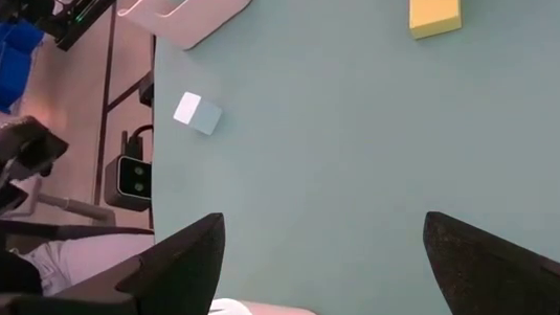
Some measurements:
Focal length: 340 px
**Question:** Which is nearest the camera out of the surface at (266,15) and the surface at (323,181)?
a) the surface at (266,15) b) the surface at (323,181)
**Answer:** b

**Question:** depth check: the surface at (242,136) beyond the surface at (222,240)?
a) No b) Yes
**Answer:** b

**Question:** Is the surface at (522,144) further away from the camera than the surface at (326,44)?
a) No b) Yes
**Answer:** a

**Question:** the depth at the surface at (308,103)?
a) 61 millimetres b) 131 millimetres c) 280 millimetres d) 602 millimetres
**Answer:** c

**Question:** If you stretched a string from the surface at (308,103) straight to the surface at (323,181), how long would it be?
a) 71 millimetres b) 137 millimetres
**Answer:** a

